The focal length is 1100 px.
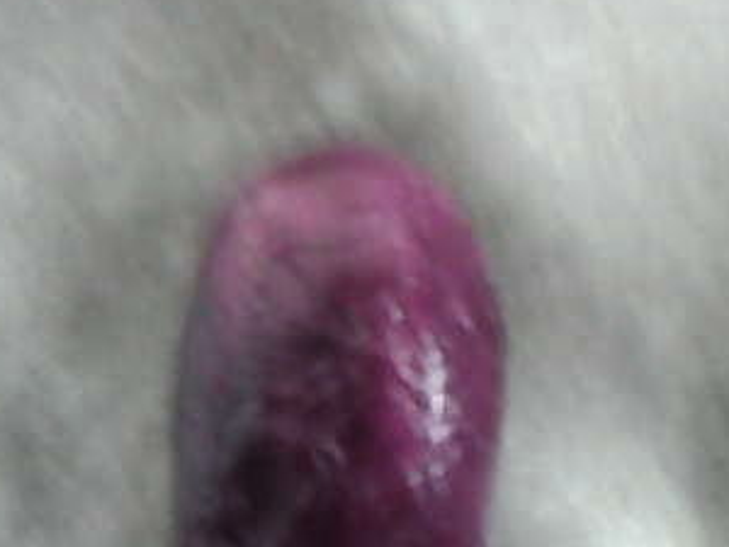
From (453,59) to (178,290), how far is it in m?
0.054

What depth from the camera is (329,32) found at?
17.1cm

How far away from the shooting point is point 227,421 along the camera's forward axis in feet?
0.453

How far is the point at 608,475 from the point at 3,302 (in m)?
0.095

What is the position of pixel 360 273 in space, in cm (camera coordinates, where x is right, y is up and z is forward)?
(0.0, 0.0, 13.5)

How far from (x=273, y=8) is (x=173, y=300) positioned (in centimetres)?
4.7

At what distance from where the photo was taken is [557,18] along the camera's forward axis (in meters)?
0.167

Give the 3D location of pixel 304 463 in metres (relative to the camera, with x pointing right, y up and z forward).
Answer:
(-0.007, -0.023, 0.132)

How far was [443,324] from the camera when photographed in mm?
136

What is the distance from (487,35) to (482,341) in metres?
0.052

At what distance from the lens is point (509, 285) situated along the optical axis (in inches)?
6.44

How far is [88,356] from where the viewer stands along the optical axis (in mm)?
170

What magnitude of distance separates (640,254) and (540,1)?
1.59 inches

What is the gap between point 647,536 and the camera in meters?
0.157

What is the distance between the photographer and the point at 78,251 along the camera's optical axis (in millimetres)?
172

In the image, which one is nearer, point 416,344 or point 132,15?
point 416,344

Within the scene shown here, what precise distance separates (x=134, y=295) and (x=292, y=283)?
4.3 centimetres

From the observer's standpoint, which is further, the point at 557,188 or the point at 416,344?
the point at 557,188

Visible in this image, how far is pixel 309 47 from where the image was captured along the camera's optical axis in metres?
0.171

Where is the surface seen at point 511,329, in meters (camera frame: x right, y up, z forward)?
(0.022, -0.008, 0.163)
